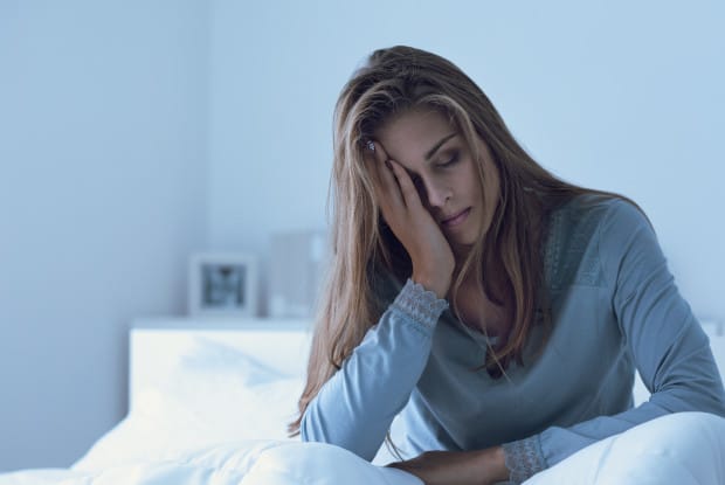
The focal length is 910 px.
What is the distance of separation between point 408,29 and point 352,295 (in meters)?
1.51

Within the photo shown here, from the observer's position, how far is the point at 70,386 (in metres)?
2.69

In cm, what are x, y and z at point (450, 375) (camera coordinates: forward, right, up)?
(137, 13, -20)

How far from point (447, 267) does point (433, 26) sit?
4.79 ft

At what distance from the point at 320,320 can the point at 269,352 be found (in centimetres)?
100

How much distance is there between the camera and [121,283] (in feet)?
9.30

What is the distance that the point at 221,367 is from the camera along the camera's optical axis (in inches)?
86.0

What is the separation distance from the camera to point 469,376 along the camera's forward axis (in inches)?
53.6

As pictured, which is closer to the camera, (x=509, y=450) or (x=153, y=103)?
(x=509, y=450)

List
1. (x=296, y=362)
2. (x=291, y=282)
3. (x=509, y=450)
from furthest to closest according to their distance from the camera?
(x=291, y=282) > (x=296, y=362) > (x=509, y=450)

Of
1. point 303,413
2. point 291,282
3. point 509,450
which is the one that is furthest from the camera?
point 291,282

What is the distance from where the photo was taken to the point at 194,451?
105 centimetres

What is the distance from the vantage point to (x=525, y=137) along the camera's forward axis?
96.8 inches

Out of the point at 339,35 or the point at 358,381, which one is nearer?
the point at 358,381

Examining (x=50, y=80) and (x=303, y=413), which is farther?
(x=50, y=80)

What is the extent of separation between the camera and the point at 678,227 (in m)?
2.25

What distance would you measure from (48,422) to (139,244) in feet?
2.03

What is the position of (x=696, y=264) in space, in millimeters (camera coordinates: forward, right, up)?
(2227, 820, -55)

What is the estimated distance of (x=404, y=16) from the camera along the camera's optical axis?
2.70 metres

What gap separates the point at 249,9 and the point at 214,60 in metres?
0.22

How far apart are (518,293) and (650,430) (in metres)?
0.46

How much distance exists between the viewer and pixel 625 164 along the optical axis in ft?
7.61

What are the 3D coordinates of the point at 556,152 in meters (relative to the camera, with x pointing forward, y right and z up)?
(2.42, 0.52, 0.24)
